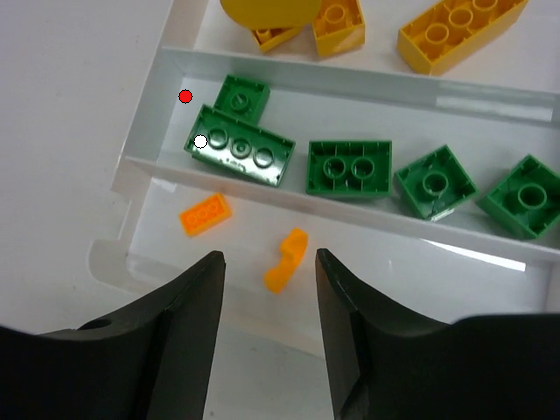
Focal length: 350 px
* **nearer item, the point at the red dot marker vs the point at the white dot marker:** the point at the white dot marker
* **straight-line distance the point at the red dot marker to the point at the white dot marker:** 0.060 m
